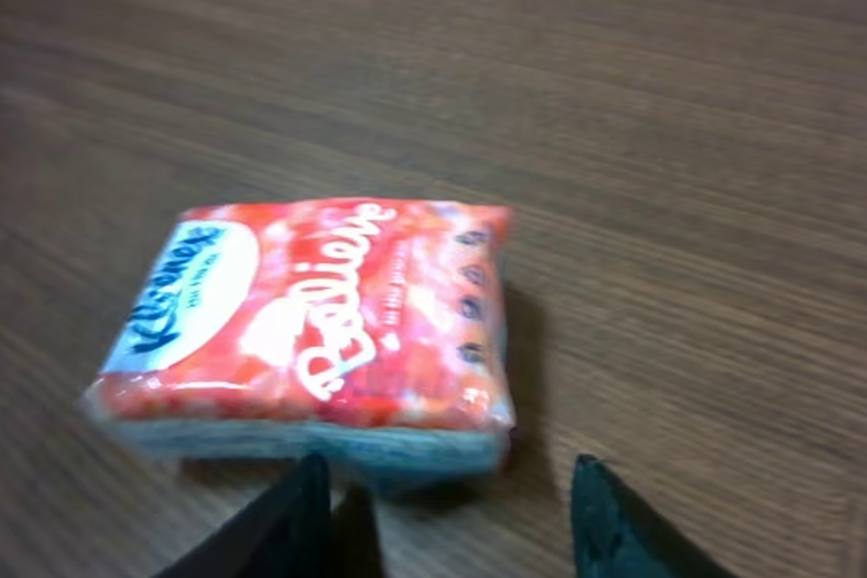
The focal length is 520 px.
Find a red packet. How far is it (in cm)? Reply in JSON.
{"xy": [312, 339], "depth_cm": 8.5}
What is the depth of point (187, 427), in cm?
8.6
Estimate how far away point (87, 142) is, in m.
0.18
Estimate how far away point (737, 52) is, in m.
0.19
